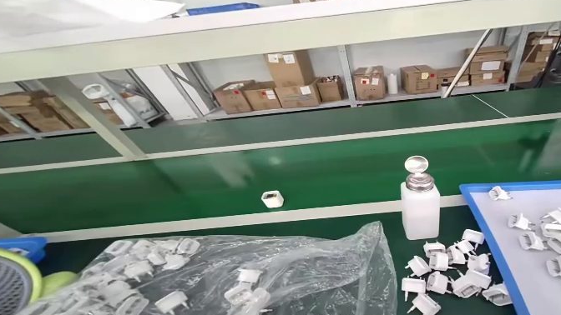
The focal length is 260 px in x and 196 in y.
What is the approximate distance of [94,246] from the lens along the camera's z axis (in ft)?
2.747

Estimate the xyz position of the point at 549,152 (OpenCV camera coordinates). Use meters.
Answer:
(1.801, -0.066, 1.330)

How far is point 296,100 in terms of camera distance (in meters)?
3.281

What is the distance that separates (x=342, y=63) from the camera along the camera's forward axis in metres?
3.020

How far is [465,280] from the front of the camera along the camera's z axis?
11.42 inches

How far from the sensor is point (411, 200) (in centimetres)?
35.2

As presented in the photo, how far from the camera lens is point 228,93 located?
363.4 centimetres

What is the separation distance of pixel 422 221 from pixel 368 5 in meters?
0.396

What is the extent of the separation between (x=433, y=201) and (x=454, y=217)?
11.42 inches

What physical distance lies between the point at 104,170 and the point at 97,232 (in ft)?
1.171

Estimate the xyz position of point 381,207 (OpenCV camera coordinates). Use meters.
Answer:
(0.195, 0.134, 0.489)

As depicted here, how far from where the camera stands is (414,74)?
2.890m

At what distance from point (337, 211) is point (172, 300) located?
1.028 feet

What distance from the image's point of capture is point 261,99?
3.411m

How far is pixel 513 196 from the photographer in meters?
0.394

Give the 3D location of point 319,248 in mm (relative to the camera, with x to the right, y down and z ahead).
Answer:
(57, 184, 394)
